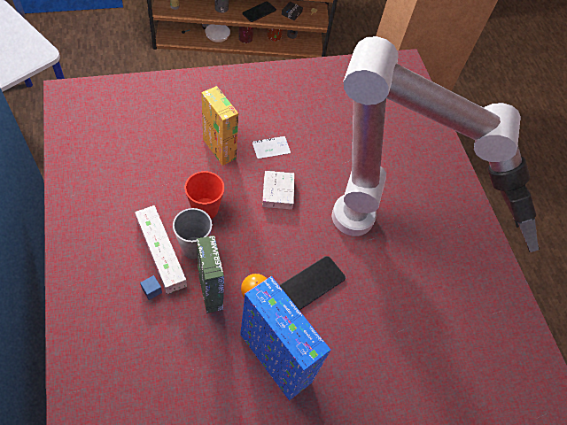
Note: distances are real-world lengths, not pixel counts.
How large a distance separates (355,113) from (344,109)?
499 mm

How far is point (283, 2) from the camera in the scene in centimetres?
270.1

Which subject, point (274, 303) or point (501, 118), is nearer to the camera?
point (274, 303)

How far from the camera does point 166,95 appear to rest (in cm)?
144.3

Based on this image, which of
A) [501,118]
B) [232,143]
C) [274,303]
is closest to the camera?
[274,303]

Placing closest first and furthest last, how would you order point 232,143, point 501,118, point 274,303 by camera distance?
1. point 274,303
2. point 501,118
3. point 232,143

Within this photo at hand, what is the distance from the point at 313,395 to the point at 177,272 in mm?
368

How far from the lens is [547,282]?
2.27 meters

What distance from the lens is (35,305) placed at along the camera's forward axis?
1481mm

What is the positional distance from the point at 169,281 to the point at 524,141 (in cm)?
210.0

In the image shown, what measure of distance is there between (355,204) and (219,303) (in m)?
0.35

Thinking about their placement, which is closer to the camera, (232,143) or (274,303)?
(274,303)

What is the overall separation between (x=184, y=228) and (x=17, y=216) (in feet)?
1.71

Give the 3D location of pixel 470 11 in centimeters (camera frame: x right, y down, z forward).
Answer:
(68.7, -73.6, 204.7)

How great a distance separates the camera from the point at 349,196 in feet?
3.83

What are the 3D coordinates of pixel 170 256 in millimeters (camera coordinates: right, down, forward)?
(-238, 92, 1168)

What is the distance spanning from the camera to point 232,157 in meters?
1.34

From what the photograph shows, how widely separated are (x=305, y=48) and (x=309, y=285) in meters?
1.88

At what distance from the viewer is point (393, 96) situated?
0.94m

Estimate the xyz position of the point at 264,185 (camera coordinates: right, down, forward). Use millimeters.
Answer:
(-45, -63, 1296)

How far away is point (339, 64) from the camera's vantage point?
1.57 meters

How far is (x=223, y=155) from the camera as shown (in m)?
1.31
